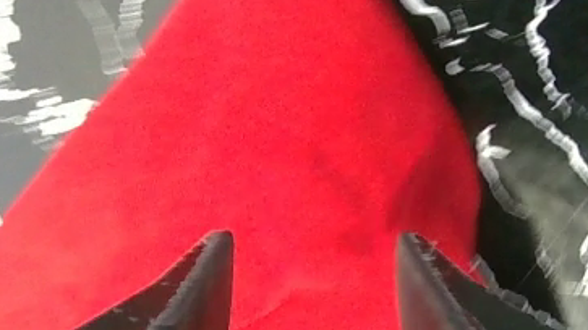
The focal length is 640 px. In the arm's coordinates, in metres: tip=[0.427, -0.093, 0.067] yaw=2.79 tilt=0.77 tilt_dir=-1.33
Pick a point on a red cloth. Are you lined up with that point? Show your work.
Red cloth: at (279, 117)
Spot straight below the gripper: (399, 188)
Error right in the image ≈ -0.042 m
Error up in the image ≈ 0.019 m
Image right, in the arm's axes = (cos(yaw), sin(yaw)) = (cos(2.79), sin(2.79)) = (-0.939, 0.344)
Image up, in the arm's axes = (-sin(yaw), cos(yaw)) = (-0.344, -0.939)
Move = error right × image right + error up × image up = -0.042 × (-0.939, 0.344) + 0.019 × (-0.344, -0.939) = (0.033, -0.032) m
New position = tip + move = (0.427, -0.093) + (0.033, -0.032) = (0.460, -0.125) m
Length of the move = √(0.033² + (-0.032)²) = 0.046 m
Lined up (within 0.02 m)? 0.046 ≥ 0.02, so no
